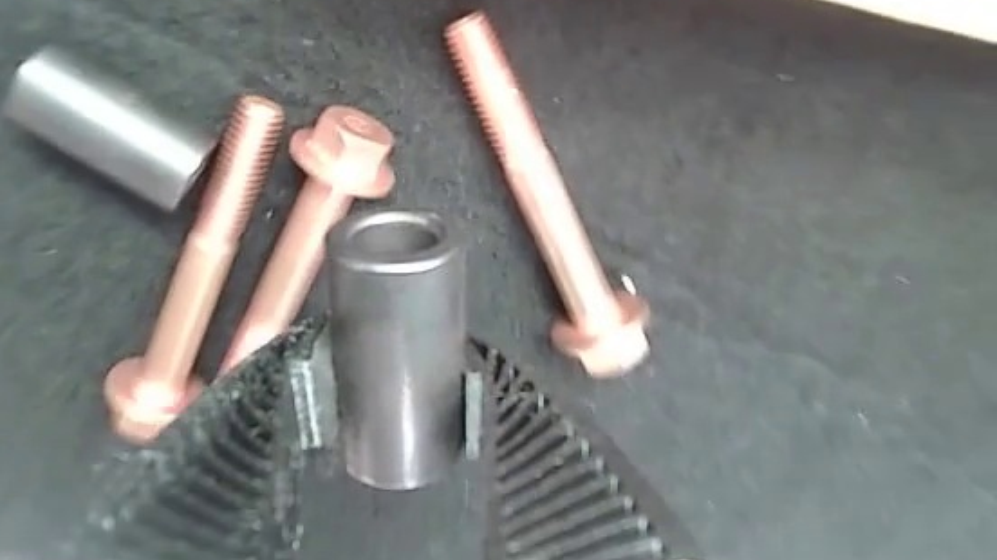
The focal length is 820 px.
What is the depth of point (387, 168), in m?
0.167
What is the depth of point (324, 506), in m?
0.203
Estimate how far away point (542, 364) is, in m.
0.188
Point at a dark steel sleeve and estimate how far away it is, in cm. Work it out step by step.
Position in the image: (392, 344)
Edges: (389, 209), (416, 488)
Apparent size = sqrt((416 - 389)**2 + (488 - 209)**2) = 280 px
Actual size ~ 4.3 cm
Distance = focal length * actual size / apparent size = 820 * 4.3 / 280 = 12.6 cm
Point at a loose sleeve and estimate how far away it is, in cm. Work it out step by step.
Position in the image: (103, 125)
Edges: (14, 72), (196, 180)
Apparent size = sqrt((196 - 14)**2 + (180 - 72)**2) = 212 px
Actual size ~ 3.8 cm
Distance = focal length * actual size / apparent size = 820 * 3.8 / 212 = 14.7 cm
